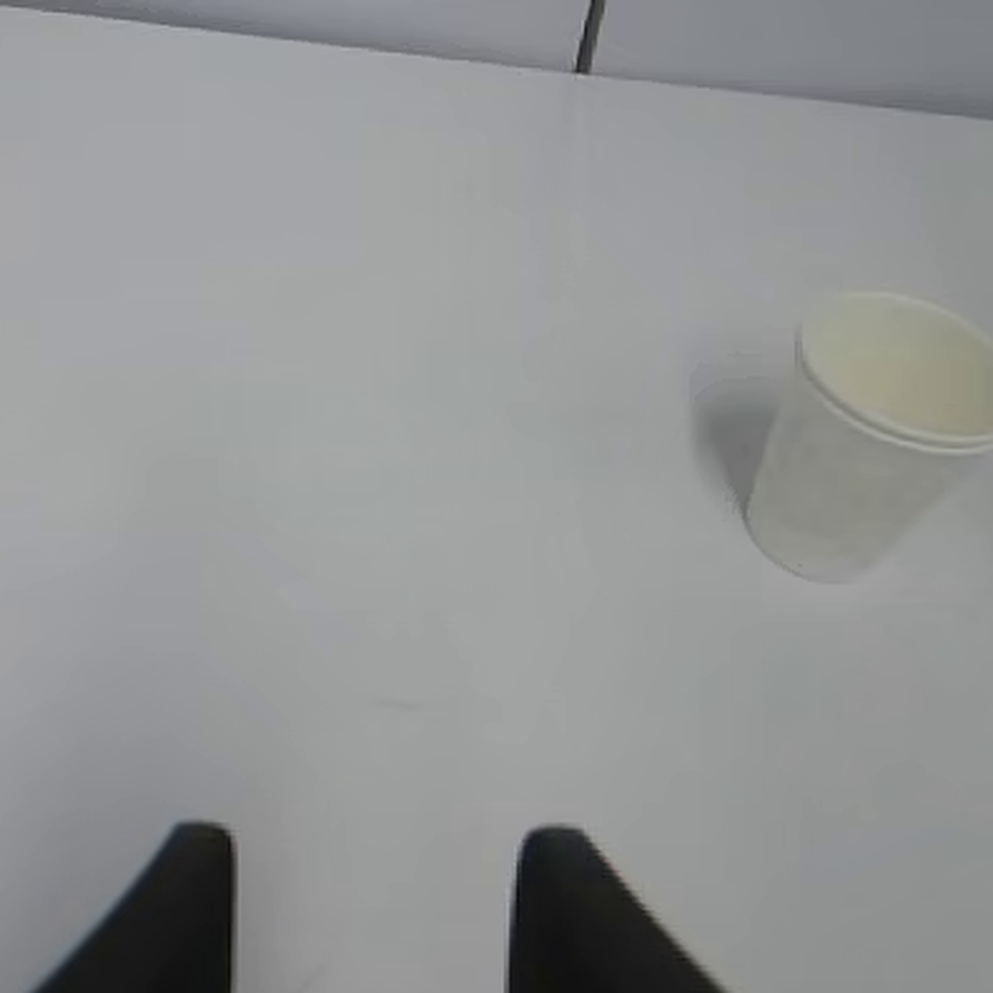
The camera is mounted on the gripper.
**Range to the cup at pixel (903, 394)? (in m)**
0.410m

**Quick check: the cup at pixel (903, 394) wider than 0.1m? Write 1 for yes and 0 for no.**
0

